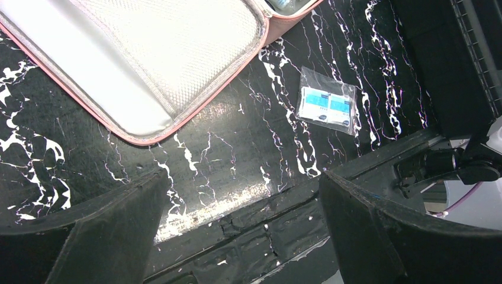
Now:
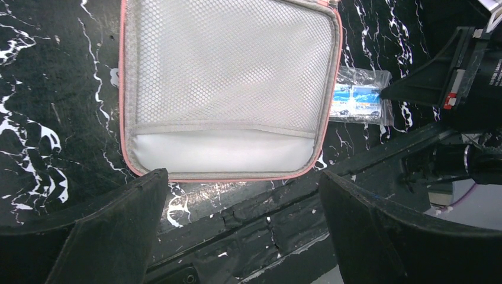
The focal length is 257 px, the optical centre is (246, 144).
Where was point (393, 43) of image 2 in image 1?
[377, 57]
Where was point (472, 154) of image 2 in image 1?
[460, 158]
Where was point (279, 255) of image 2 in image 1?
[278, 263]
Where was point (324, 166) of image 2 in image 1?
[318, 173]
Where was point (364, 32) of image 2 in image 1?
[348, 47]
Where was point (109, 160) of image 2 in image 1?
[111, 171]
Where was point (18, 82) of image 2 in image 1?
[26, 99]
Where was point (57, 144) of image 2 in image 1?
[61, 156]
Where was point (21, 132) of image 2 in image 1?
[27, 145]
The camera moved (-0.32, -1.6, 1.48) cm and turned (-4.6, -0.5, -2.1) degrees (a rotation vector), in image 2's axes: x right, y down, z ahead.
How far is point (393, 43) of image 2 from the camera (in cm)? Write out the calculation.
Same point in image 1: (377, 57)
Lens distortion: small
Without the rotation = (377, 57) rotated by (4.6, 0.5, 2.1) degrees = (388, 38)
Parallax in x = 388 - 393 = -5 px, too small to triangulate
Depth: about 48.3 cm
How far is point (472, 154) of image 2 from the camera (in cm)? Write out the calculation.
Same point in image 1: (460, 158)
Lens distortion: small
Without the rotation = (460, 158) rotated by (4.6, 0.5, 2.1) degrees = (463, 145)
Parallax in x = 463 - 472 = -9 px, too small to triangulate
Depth: about 44.1 cm
